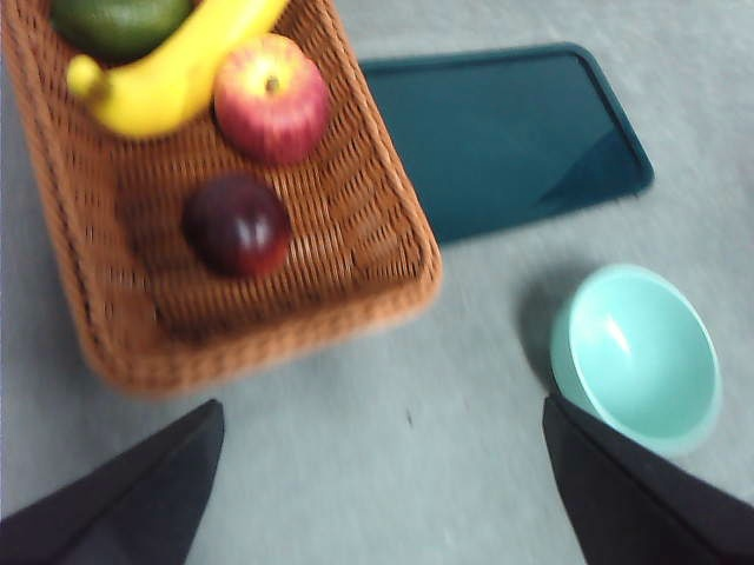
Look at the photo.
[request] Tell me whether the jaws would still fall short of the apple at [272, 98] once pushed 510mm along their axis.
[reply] Nope.
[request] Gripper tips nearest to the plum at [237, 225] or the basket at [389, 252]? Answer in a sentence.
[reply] The fingertips lie closer to one of the plum at [237, 225] and the basket at [389, 252]: the plum.
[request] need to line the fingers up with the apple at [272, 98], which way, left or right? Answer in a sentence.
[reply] To line up with the apple at [272, 98], the gripper must shift left.
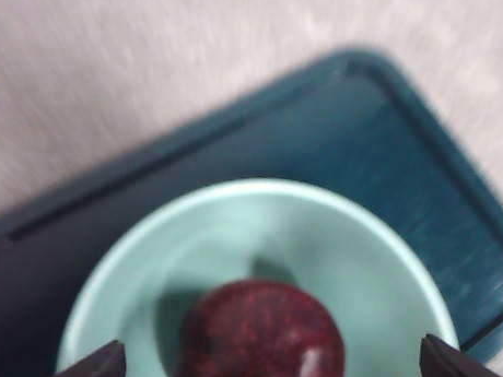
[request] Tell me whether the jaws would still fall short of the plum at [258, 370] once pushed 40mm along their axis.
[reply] Nope.
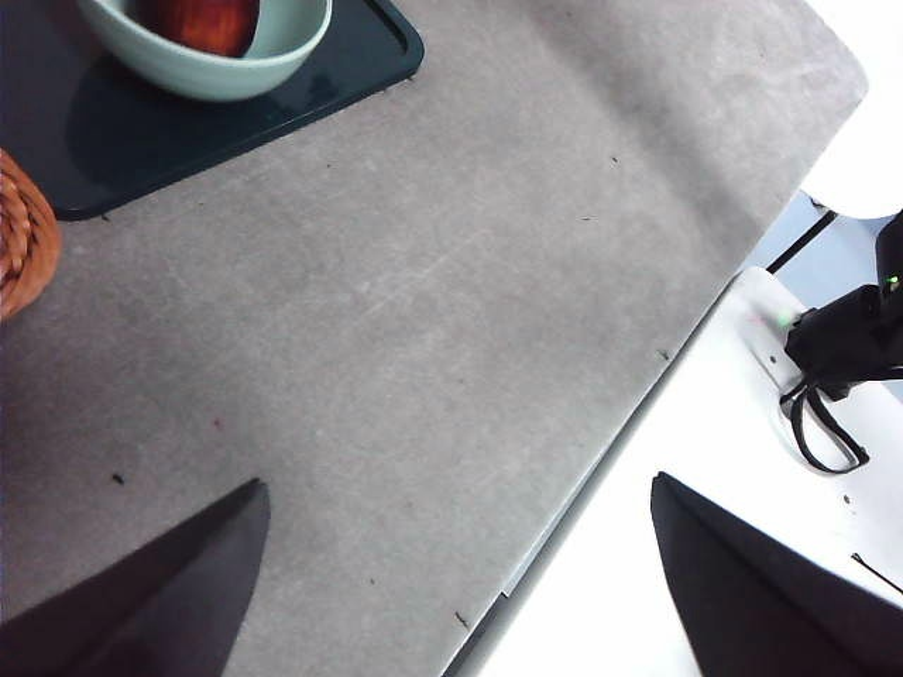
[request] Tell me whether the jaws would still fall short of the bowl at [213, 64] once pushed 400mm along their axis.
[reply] Nope.
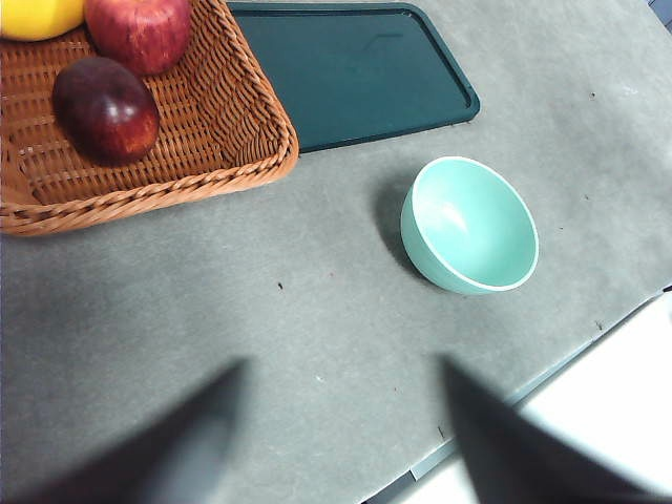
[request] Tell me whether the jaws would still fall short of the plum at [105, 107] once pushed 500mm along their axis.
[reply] Nope.
